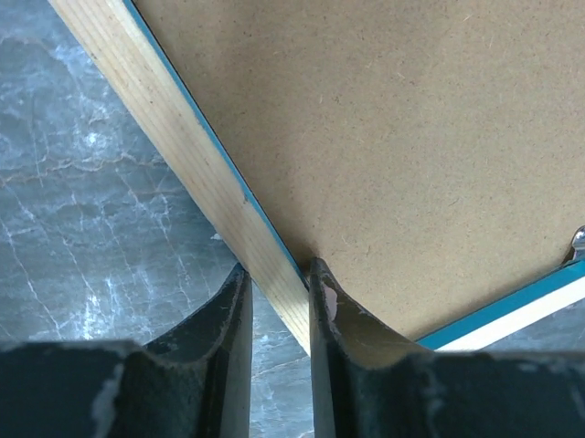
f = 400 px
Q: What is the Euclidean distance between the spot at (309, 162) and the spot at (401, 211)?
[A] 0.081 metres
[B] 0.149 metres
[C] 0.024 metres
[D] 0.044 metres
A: D
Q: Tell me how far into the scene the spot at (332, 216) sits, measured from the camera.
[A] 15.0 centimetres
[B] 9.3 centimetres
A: A
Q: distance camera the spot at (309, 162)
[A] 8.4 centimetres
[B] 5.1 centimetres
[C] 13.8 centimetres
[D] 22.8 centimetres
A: C
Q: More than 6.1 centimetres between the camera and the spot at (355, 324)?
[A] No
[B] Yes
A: B
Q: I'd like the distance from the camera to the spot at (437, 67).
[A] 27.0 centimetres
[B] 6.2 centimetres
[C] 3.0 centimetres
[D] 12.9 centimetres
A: D
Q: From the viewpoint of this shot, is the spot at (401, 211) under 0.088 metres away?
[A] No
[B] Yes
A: A
